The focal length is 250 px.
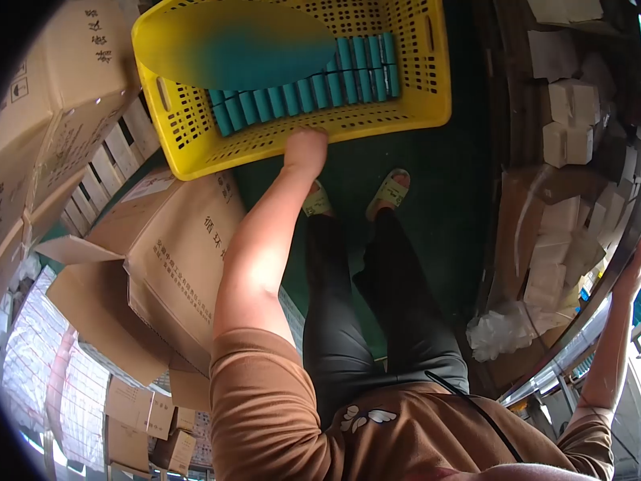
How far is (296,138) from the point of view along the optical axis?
0.391m

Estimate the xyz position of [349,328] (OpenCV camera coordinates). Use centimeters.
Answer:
(6.1, 19.4, 51.9)

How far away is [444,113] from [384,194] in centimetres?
48.6

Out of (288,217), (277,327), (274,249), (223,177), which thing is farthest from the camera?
(223,177)

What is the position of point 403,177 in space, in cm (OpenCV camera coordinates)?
(29.8, -23.3, 84.3)

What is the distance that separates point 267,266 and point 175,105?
0.454 metres

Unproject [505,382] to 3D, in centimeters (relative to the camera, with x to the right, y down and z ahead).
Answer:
(111.9, 89.0, 101.0)

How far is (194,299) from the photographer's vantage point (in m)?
0.493

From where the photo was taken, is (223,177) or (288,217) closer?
(288,217)

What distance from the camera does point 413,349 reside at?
1.540 feet

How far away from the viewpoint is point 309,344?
0.516 metres

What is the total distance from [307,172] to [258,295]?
21.0 centimetres

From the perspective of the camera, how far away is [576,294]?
50.6 centimetres

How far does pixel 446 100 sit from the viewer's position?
0.384 m

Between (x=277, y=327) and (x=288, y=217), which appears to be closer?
(x=277, y=327)

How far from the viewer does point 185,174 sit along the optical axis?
454 mm

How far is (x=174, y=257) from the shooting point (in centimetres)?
45.1

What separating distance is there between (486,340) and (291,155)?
4.214ft

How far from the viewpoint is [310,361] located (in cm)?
48.6

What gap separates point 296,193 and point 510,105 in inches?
25.28

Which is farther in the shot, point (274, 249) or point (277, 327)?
point (274, 249)

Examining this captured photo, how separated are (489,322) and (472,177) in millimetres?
741

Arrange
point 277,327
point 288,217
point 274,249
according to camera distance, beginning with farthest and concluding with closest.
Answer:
point 288,217, point 274,249, point 277,327
